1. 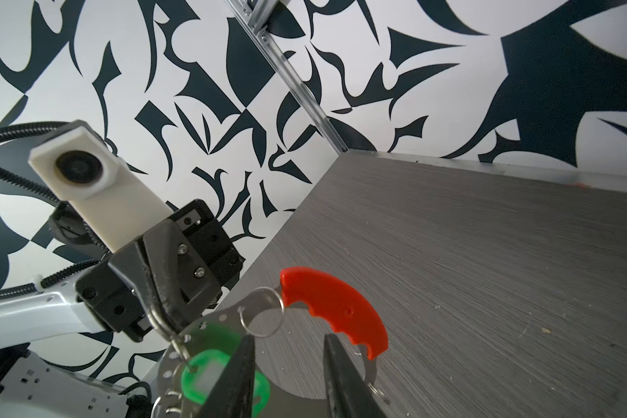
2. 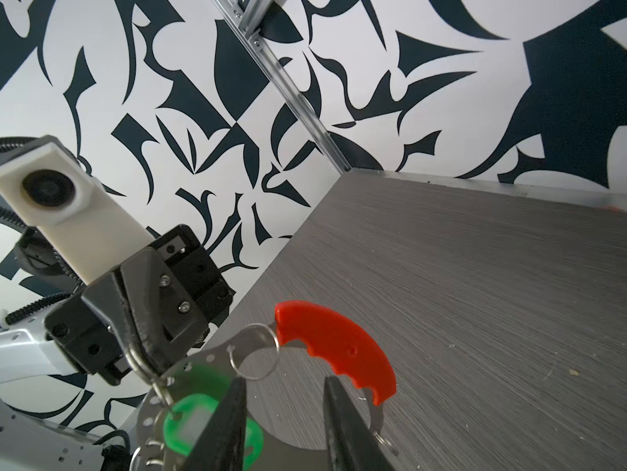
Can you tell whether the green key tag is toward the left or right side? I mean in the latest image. left
